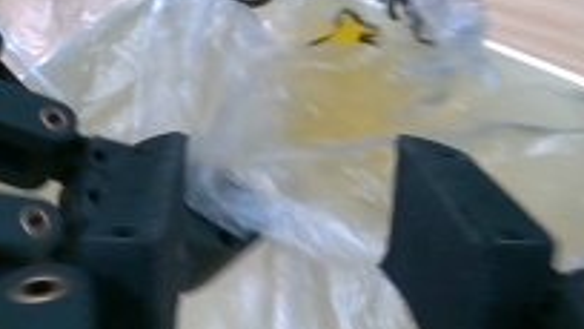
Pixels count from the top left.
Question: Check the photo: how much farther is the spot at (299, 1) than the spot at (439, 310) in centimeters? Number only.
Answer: 8.4

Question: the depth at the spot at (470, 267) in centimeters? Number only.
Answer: 8.0

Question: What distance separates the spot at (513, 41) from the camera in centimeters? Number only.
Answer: 36.4

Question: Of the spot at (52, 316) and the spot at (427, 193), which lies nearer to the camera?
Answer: spot at (52, 316)

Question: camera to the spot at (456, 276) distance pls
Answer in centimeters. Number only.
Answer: 8.4

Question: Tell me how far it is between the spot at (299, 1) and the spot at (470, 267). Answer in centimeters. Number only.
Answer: 11.1

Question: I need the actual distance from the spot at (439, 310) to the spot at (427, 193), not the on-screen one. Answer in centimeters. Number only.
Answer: 1.7

